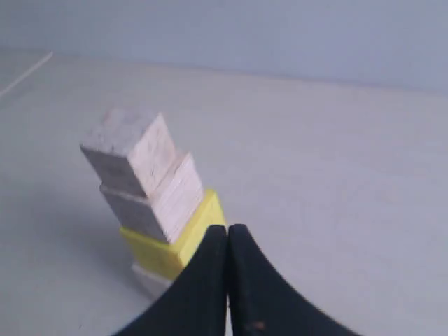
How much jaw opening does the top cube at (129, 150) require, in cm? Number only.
5.5
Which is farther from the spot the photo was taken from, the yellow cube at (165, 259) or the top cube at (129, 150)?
yellow cube
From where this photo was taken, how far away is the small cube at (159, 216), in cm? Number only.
24.2
